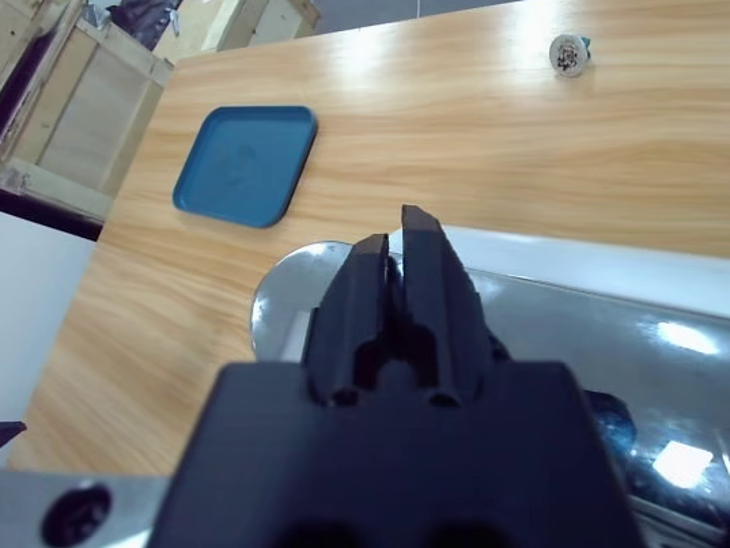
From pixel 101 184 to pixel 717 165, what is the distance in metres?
1.177

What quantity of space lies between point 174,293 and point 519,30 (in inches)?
19.35

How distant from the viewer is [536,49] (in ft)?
1.152

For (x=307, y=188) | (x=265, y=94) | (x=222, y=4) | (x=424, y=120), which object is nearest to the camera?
(x=424, y=120)

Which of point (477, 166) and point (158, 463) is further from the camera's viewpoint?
point (158, 463)

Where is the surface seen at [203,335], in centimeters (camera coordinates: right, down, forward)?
(-18.8, 7.1, 48.7)

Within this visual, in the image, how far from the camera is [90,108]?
0.977m

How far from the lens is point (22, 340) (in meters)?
0.709

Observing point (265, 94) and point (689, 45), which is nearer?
point (689, 45)

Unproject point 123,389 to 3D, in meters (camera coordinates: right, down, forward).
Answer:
(-0.308, 0.148, 0.541)

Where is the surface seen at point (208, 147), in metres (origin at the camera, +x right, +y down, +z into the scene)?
(-0.216, -0.176, 0.578)

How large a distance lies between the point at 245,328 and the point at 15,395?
543 mm

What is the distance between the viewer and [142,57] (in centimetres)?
104.8

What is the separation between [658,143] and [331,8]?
187.9cm

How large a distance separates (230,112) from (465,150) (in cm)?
35.7

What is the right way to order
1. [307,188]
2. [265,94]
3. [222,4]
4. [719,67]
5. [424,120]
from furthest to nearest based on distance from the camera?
[222,4] → [265,94] → [307,188] → [424,120] → [719,67]

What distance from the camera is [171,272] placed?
0.550m

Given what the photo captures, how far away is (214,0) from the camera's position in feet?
4.023

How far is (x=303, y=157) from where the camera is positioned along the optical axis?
18.39 inches

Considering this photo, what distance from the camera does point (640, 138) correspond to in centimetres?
28.6

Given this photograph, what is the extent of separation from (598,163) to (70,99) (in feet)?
3.643

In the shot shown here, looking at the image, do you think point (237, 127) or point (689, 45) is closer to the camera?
point (689, 45)

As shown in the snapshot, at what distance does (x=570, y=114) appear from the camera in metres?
0.320
